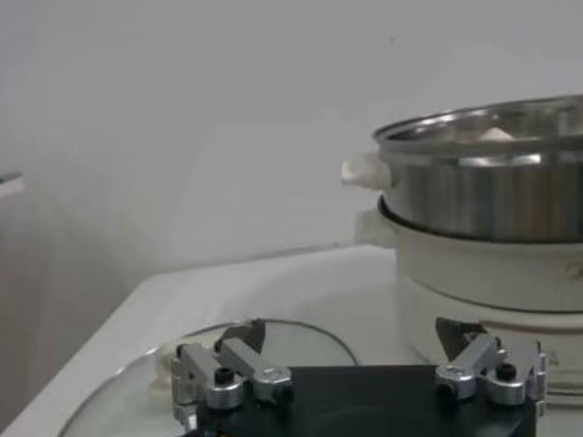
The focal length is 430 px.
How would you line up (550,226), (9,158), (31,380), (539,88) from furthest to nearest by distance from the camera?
(31,380)
(9,158)
(539,88)
(550,226)

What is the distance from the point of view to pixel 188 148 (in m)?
0.72

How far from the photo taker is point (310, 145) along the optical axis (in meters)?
0.70

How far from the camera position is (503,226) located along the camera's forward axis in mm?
284

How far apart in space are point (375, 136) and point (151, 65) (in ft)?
1.47

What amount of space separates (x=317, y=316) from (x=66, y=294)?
1.726 feet

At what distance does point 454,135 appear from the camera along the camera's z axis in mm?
492

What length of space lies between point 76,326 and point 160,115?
17.20 inches

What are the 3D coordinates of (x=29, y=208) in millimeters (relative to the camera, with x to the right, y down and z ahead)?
(-450, -16, 771)

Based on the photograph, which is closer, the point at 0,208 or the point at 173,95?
the point at 173,95

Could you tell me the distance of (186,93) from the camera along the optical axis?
27.32 inches

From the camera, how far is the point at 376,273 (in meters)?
0.62

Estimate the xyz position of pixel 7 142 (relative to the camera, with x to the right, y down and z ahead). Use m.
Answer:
(-0.464, -0.124, 0.739)

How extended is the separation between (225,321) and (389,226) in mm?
283

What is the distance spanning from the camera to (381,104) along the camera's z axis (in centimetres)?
67.3

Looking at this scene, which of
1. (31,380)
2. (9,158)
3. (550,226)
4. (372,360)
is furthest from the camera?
(31,380)

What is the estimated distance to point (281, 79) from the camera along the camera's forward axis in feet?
2.22

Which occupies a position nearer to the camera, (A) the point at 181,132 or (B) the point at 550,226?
(B) the point at 550,226

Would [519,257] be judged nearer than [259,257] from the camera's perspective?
Yes

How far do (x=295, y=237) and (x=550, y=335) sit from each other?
49.4cm

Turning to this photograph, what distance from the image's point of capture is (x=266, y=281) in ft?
2.17

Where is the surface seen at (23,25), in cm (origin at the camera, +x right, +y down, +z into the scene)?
(-40.3, -29.2, 68.3)
